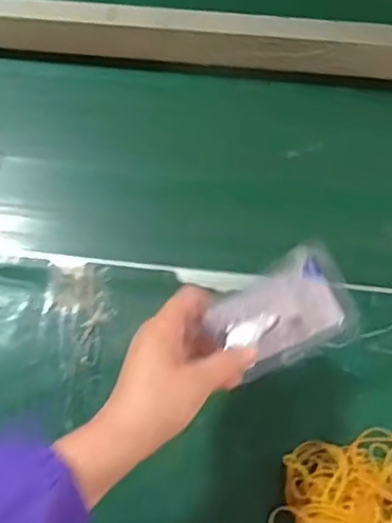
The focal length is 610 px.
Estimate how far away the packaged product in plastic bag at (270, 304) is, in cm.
45.6
